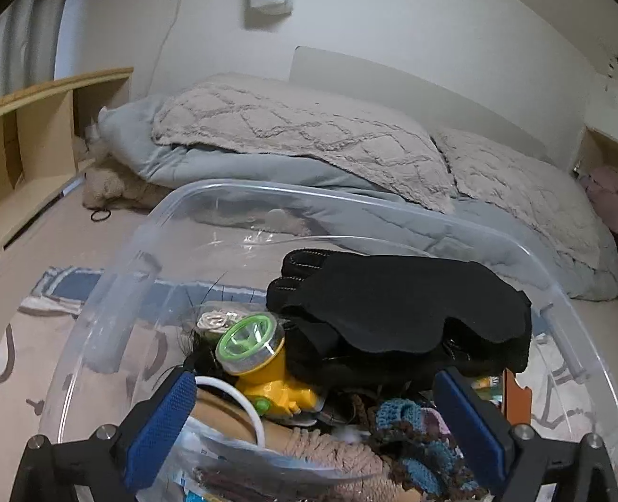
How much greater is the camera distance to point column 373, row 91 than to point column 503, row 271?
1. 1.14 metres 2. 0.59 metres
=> 2
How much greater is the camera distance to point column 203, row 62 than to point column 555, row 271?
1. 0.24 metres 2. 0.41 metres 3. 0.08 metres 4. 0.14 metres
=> 4
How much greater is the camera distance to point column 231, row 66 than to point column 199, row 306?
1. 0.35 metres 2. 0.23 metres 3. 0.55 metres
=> 3
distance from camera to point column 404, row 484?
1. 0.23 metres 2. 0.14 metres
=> 2
